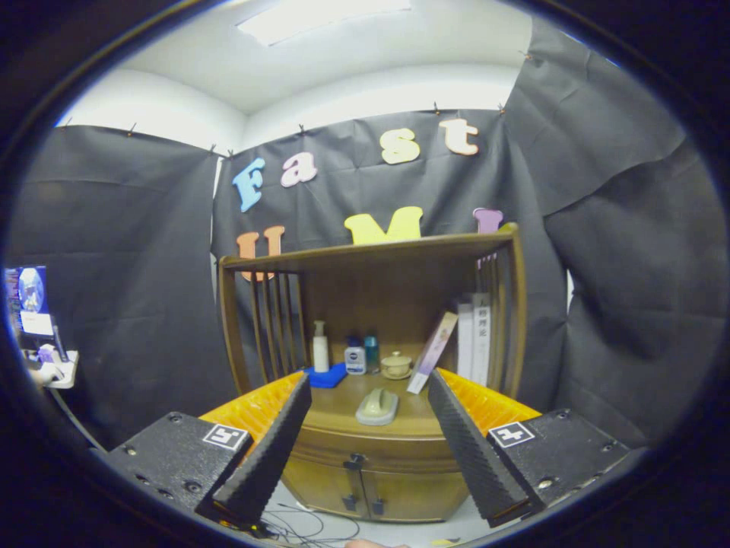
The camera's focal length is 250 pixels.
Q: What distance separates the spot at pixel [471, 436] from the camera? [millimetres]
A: roughly 68 mm
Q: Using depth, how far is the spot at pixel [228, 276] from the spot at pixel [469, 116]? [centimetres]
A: roughly 138.9 cm
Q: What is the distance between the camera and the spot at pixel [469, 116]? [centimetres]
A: roughly 95.2 cm
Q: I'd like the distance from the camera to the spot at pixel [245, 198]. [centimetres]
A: roughly 130.9 cm
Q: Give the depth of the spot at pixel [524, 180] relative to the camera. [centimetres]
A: roughly 83.5 cm
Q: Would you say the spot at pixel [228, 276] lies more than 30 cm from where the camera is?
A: yep
